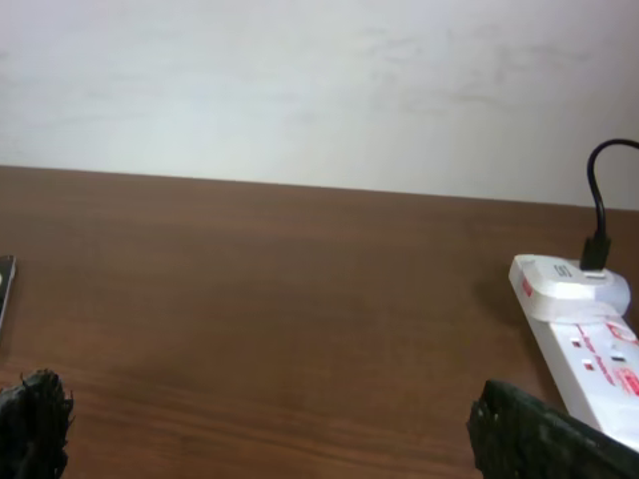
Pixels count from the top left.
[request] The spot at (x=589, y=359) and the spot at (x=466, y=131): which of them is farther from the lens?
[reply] Of the spot at (x=589, y=359) and the spot at (x=466, y=131), the one farther from the camera is the spot at (x=466, y=131).
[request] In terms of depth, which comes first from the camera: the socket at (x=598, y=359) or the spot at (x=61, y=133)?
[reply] Looking at the socket at (x=598, y=359) and the spot at (x=61, y=133), the camera sits closer to the socket at (x=598, y=359).
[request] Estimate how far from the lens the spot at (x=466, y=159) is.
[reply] Looking through the camera, the spot at (x=466, y=159) is about 59.2 cm away.
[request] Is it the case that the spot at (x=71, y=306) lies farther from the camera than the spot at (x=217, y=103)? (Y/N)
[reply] N
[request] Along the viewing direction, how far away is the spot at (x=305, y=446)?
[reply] The scene depth at the spot at (x=305, y=446) is 26.9 cm.
